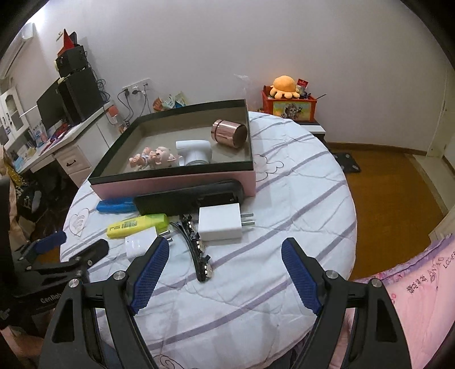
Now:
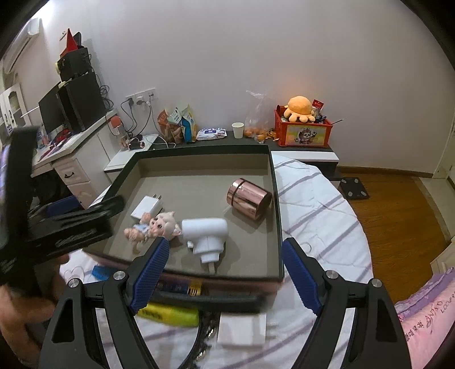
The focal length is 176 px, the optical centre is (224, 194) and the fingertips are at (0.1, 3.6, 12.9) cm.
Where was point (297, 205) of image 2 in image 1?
[270, 140]
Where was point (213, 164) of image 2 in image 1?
[200, 119]
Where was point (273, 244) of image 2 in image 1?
[249, 157]
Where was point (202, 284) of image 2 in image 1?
[188, 181]
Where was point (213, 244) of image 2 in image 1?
[199, 156]
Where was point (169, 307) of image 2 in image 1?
[161, 214]
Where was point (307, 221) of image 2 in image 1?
[279, 148]
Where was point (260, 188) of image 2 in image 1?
[236, 123]
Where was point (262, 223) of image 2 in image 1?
[241, 151]
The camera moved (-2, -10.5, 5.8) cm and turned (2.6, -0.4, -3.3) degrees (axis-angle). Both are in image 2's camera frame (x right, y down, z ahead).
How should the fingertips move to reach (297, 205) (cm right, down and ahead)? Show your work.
Match in image 1: (270, 140)
Lens distortion: too large to triangulate
Depth by eye ≈ 26.8 cm
Right of the camera ≈ 11.8 cm
Down from the camera ≈ 1.8 cm
Offset = (right, down, depth) - fingertips = (11.8, 1.8, 26.8) - (0.1, 3.6, 12.9) = (11.7, -1.8, 13.9) cm
Between the fingers? no
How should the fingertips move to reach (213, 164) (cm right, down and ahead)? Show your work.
Match in image 1: (200, 119)
Lens distortion: too large to triangulate
Depth by eye ≈ 34.0 cm
Right of the camera ≈ -2.2 cm
Down from the camera ≈ -6.0 cm
Offset = (right, down, depth) - fingertips = (-2.2, -6.0, 34.0) - (0.1, 3.6, 12.9) = (-2.3, -9.6, 21.1) cm
Between the fingers? no
